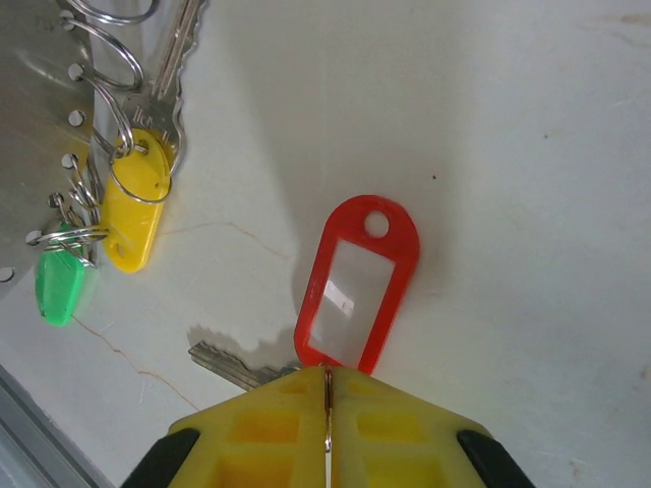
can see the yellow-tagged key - Yes
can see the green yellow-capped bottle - No
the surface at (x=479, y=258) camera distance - 3.1in
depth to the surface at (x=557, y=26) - 2.6in
